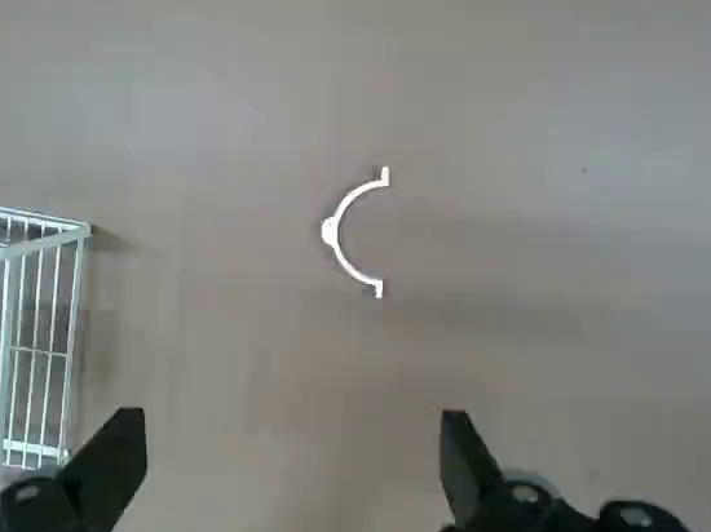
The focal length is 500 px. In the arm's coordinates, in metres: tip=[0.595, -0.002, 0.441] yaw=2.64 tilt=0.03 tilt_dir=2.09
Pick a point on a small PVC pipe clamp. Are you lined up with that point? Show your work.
Small PVC pipe clamp: at (330, 231)
Going straight down, the gripper lands at: (313, 245)
Gap right in the image ~ 0.020 m
Gap up in the image ~ 0.016 m
Image right, in the arm's axes = (cos(yaw), sin(yaw)) = (cos(2.64), sin(2.64)) = (-0.877, 0.481)
Image up, in the arm's axes = (-sin(yaw), cos(yaw)) = (-0.481, -0.877)
Move = gap right * image right + gap up * image up = 0.020 * (-0.877, 0.481) + 0.016 * (-0.481, -0.877) = (-0.025, -0.004) m
Goal = tip + move = (0.595, -0.002) + (-0.025, -0.004) = (0.570, -0.006) m
Length of the move = sqrt((-0.025)**2 + (-0.004)**2) = 0.025 m
Lined up (within 0.02 m)? 0.025 >= 0.02, so no
